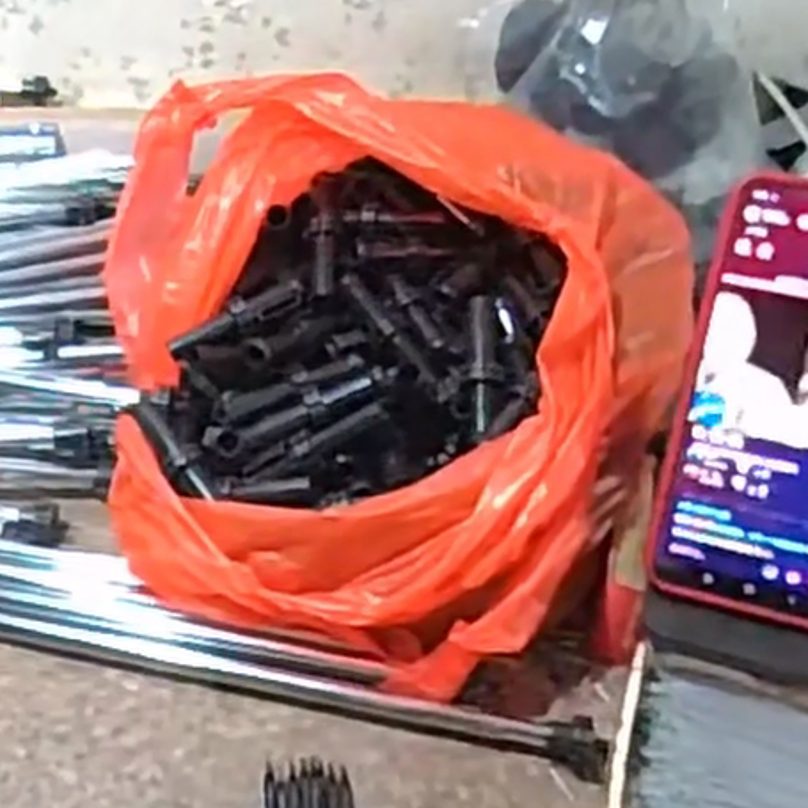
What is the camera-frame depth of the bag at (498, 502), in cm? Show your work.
Edge pixels: (404, 100), (404, 696)
Physical size parallel to the image plane ≈ 27.5 cm
Size in the image = 696 − 100 = 596 px
Focal length ≈ 1180 px
Distance from the camera = focal length × physical size / size in the image = 1180 × 27.5 / 596 = 54.4 cm
